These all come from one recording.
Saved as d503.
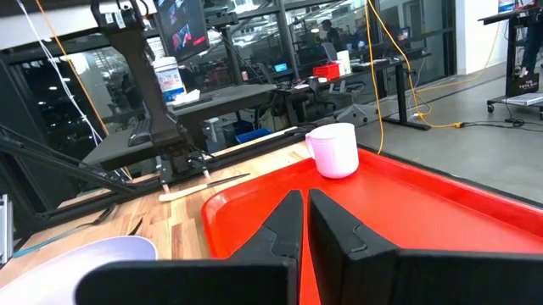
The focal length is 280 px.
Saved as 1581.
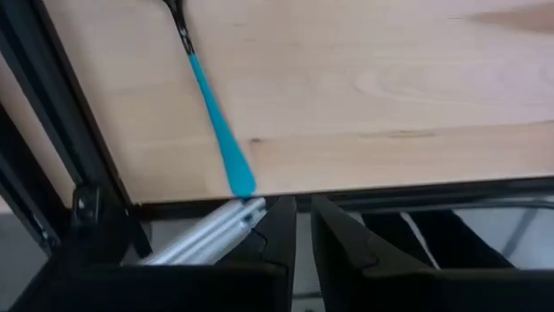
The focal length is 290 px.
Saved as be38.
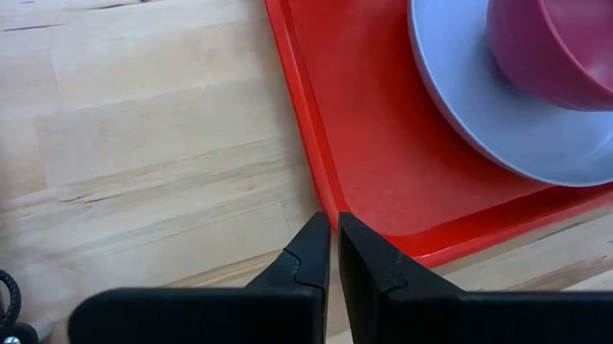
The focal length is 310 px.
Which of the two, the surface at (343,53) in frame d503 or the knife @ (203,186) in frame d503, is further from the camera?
the surface at (343,53) in frame d503
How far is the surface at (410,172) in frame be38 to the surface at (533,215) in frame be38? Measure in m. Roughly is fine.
0.1 m
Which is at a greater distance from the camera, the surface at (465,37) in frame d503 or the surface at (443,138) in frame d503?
the surface at (465,37) in frame d503
